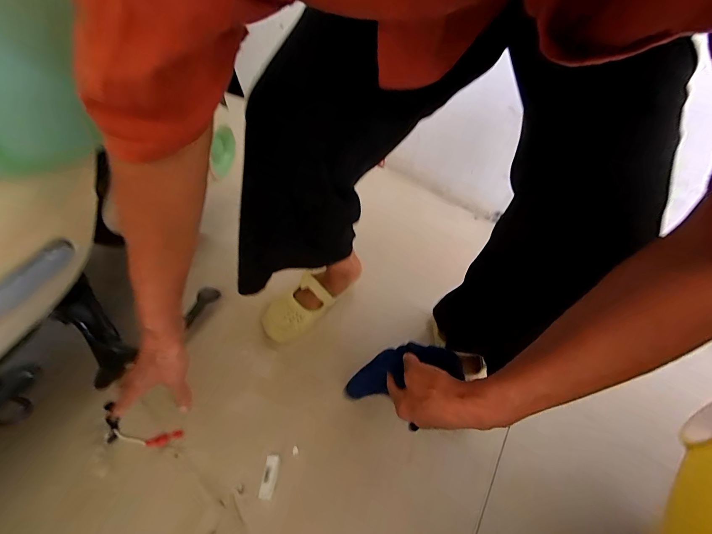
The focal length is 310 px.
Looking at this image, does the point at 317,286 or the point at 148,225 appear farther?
the point at 317,286

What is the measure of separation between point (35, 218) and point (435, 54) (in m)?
0.474

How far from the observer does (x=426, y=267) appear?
42.33 inches

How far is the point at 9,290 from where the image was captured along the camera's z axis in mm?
315

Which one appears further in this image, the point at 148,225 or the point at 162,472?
the point at 162,472

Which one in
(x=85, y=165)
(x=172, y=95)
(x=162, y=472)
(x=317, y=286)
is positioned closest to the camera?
(x=172, y=95)

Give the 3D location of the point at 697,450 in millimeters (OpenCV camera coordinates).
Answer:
(404, 217, 366)

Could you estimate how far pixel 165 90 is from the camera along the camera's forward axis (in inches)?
7.77

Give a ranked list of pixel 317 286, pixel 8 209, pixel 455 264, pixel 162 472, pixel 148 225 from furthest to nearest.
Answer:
pixel 455 264
pixel 317 286
pixel 162 472
pixel 8 209
pixel 148 225

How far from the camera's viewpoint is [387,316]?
104.6 centimetres

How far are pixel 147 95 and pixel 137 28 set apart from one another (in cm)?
3.8

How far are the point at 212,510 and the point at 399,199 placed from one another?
0.976 m

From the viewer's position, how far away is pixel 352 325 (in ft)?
3.363

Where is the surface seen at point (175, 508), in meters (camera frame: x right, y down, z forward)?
(-0.250, 0.334, 0.428)

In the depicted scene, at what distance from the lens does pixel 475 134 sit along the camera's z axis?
1.042 meters

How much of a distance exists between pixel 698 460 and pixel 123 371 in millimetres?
813

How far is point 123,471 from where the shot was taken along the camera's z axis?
0.448 metres

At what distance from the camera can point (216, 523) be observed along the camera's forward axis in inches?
16.73

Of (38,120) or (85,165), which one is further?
(85,165)

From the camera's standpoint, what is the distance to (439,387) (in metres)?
0.294

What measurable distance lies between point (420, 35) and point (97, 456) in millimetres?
706

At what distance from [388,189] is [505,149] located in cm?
39.9

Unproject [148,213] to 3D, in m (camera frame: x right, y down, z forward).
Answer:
(-0.182, -0.047, 0.272)
